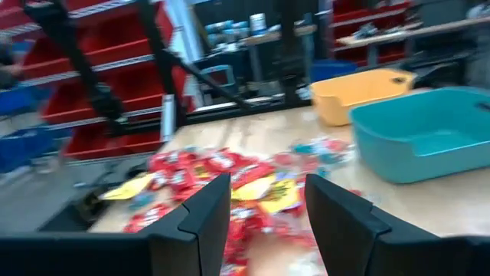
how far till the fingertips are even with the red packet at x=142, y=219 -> About 21.1cm along the axis.
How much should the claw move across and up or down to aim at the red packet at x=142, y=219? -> The offset is 16.7cm to the left and 18.8cm down.
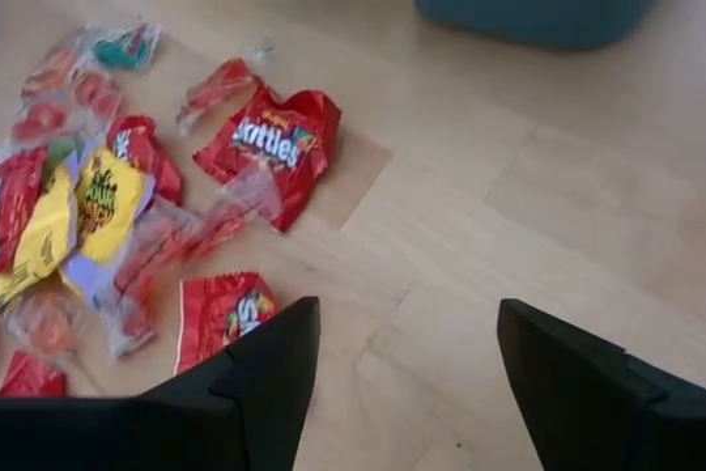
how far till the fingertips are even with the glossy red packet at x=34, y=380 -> About 8.8cm along the axis.
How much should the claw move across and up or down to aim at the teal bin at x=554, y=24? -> The offset is 7.0cm to the right and 7.9cm up.
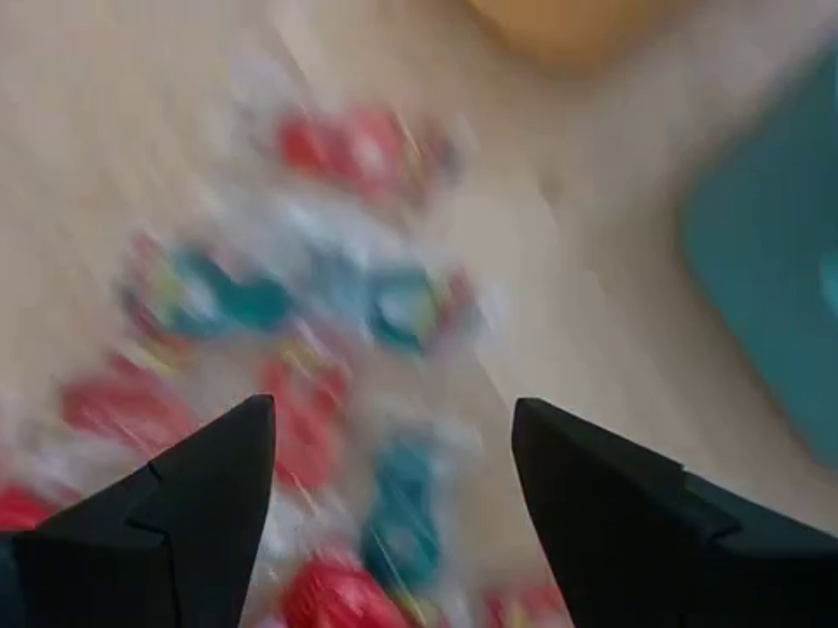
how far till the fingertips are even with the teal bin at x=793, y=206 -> About 2.7cm along the axis.
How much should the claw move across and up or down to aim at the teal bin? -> The offset is 8.8cm to the right and 3.6cm up.
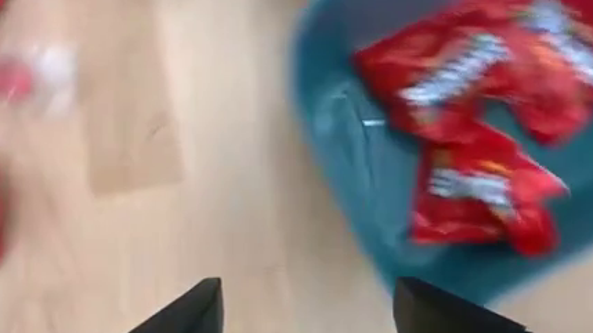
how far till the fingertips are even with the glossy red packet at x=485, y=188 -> About 10.2cm along the axis.
